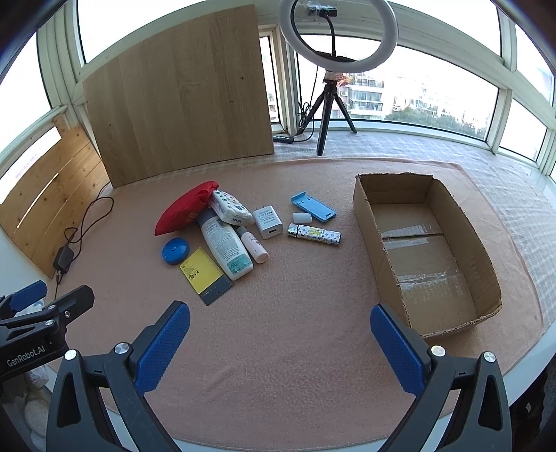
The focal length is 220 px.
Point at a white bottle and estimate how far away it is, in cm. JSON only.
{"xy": [225, 243], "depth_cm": 30.7}
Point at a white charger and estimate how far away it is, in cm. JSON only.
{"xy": [267, 220], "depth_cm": 33.1}
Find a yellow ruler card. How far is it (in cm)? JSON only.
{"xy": [199, 269], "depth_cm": 31.3}
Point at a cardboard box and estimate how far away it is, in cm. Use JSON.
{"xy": [433, 269], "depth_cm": 26.0}
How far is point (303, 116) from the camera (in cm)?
50.0
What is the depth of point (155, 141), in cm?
46.7
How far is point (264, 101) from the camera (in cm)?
41.8
